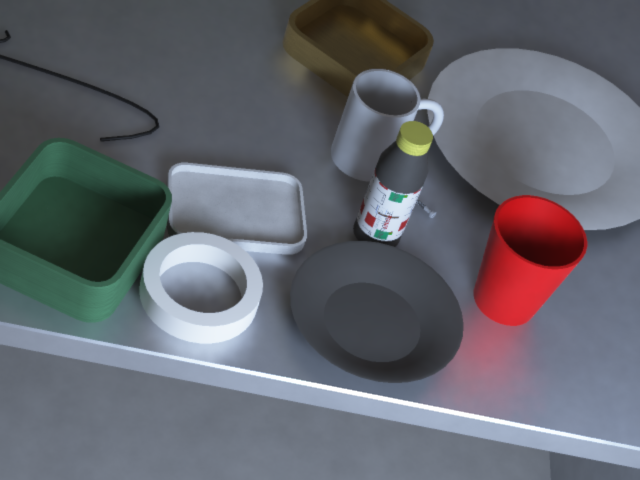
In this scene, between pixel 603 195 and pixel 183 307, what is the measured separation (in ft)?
1.575

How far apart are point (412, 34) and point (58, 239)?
484mm

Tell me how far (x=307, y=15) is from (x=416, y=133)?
310 mm

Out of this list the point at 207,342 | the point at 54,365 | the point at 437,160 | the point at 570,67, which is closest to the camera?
the point at 207,342

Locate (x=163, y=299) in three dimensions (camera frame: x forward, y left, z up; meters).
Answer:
(1.174, 0.131, -0.050)

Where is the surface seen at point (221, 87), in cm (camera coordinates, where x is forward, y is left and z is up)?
(139.9, 9.8, 15.2)

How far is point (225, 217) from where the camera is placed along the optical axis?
4.201ft

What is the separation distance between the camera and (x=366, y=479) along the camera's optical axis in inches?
88.97

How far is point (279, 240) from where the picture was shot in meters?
1.278

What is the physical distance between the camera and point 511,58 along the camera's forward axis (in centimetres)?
152.0

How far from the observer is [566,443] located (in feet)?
4.007

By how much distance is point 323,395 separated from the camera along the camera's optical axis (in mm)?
1192

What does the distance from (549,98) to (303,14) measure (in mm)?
280

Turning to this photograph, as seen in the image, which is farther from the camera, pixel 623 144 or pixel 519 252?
pixel 623 144

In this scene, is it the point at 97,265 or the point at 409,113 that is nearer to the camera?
the point at 97,265

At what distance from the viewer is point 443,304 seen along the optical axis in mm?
1255

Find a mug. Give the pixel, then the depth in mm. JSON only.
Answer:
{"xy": [373, 127], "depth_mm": 1308}

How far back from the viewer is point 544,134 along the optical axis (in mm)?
1463
